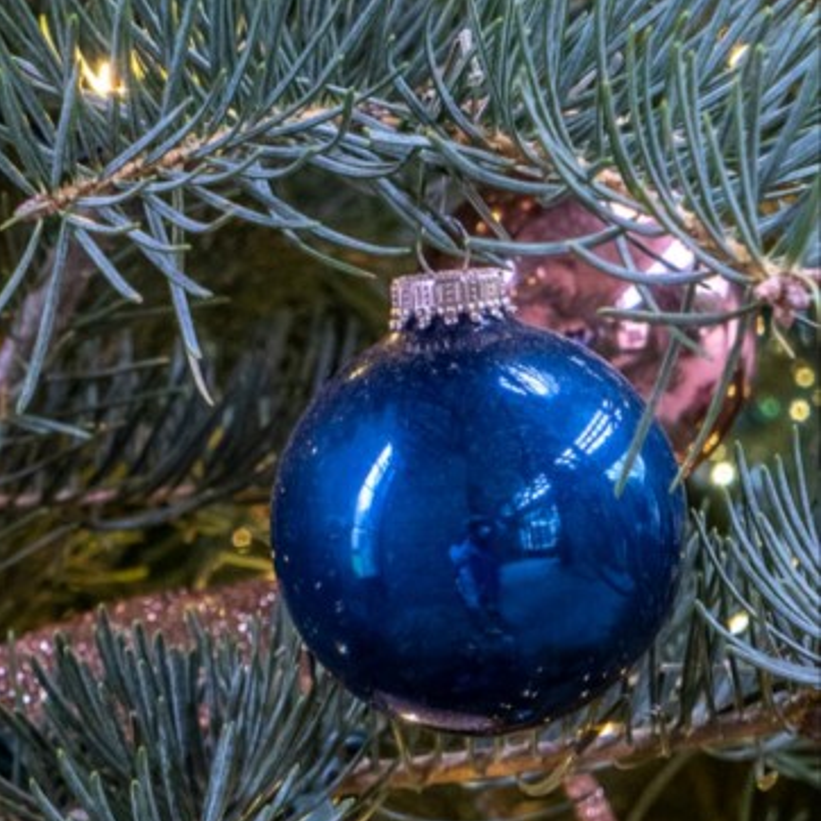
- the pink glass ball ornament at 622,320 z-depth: 68 cm
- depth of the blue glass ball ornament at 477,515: 56 cm
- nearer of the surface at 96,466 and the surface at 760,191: the surface at 760,191
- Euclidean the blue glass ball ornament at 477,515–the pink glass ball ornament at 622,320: 14 cm
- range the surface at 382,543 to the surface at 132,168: 7 cm
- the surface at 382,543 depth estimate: 56 cm
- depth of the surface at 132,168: 55 cm
